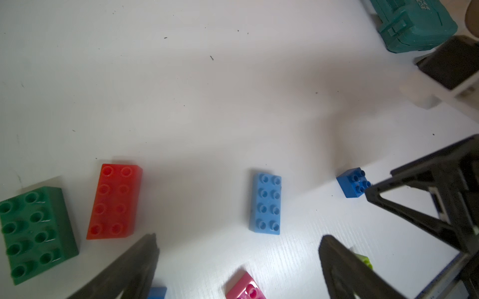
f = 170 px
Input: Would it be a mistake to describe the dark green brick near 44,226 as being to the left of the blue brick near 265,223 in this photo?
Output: no
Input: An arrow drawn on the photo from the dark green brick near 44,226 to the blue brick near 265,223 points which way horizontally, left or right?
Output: right
